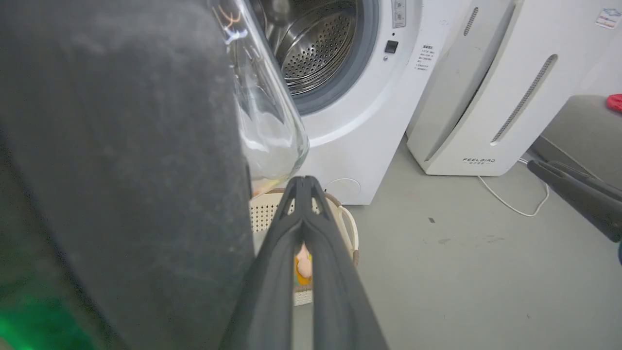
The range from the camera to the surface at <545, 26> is 57 cm.
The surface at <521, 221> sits 80 cm from the camera.
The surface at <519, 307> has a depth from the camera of 57 cm.
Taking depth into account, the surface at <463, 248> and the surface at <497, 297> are 15 cm apart.
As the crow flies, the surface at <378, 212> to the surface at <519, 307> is 42 cm.
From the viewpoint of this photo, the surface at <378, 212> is 77 cm away.
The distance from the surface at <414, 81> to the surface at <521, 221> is 72 cm.
